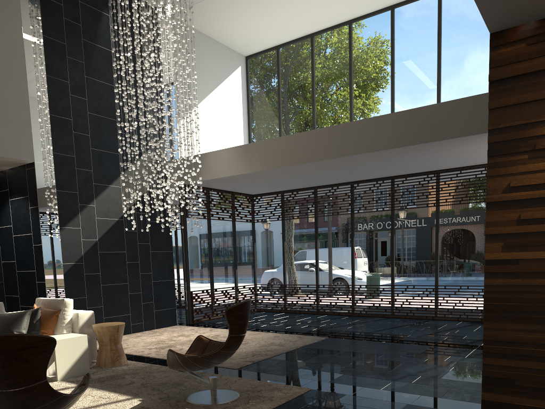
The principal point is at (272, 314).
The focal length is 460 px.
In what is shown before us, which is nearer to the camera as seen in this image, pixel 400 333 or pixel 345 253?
pixel 400 333

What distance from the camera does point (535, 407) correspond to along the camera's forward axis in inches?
132

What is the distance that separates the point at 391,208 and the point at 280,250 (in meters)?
2.78

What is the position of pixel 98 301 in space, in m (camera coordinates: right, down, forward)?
(-2.92, -0.23, 7.72)

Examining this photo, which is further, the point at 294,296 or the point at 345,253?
the point at 294,296

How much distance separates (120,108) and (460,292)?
692cm

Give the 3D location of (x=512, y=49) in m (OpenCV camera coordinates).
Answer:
(1.67, -1.84, 3.19)

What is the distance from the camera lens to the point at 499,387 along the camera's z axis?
137 inches

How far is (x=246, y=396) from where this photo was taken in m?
4.27

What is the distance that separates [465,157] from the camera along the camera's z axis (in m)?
7.47

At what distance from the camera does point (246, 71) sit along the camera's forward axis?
35.0 feet

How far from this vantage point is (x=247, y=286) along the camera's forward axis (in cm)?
1106

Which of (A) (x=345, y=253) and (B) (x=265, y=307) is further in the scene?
(B) (x=265, y=307)

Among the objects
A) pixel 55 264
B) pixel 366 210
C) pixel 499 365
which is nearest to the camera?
pixel 499 365

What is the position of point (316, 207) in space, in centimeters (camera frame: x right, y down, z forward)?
(97, -234, 1005)

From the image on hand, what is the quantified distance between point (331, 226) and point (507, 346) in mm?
6843

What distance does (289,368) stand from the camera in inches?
210

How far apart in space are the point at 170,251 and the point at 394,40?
5865mm

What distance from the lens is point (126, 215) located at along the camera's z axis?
7.37 metres

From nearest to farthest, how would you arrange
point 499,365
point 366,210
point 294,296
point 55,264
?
point 499,365
point 55,264
point 366,210
point 294,296

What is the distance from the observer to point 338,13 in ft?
29.1

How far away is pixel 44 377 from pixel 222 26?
906cm

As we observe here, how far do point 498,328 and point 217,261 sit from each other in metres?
7.40
